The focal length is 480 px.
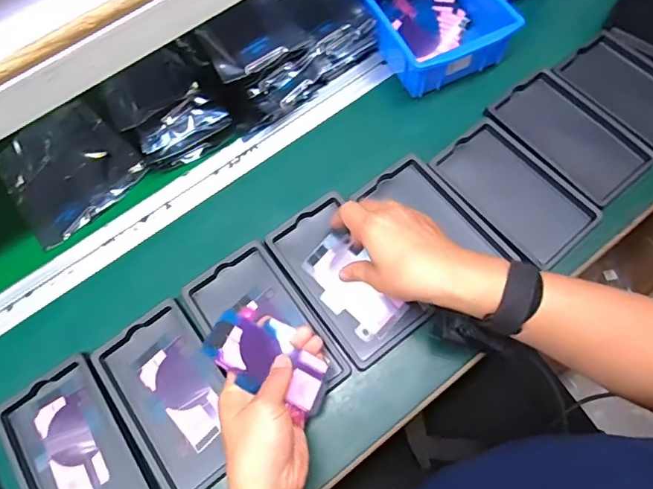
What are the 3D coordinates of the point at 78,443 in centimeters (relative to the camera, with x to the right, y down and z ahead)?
(-22.4, 17.7, 44.1)

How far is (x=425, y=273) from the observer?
1.291 ft

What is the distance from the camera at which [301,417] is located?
0.402 meters

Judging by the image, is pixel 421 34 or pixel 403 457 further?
pixel 403 457

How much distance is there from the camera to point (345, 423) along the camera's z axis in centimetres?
44.1

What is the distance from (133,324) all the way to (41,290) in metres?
0.123

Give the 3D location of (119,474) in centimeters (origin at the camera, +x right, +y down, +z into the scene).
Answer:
(-18.0, 19.8, 42.8)

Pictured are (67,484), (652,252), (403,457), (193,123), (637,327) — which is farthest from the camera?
(652,252)

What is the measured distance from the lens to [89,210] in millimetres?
514

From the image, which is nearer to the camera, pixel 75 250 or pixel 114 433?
pixel 114 433

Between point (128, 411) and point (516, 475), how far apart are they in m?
0.323

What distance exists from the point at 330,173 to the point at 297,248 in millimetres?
101

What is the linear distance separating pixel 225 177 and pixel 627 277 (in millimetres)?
961

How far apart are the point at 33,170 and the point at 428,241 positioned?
17.47 inches

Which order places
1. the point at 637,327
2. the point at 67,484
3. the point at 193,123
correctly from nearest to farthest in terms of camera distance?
the point at 637,327 < the point at 67,484 < the point at 193,123

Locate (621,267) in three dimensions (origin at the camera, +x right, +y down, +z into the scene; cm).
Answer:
(64.4, 4.7, 108.0)

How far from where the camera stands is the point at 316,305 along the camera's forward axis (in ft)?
1.550

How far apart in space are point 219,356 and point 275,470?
96mm

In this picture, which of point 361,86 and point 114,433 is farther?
point 361,86

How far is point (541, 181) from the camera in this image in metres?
0.515

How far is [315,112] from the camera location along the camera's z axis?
553 mm

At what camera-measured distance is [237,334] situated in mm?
407

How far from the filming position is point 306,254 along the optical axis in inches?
19.16
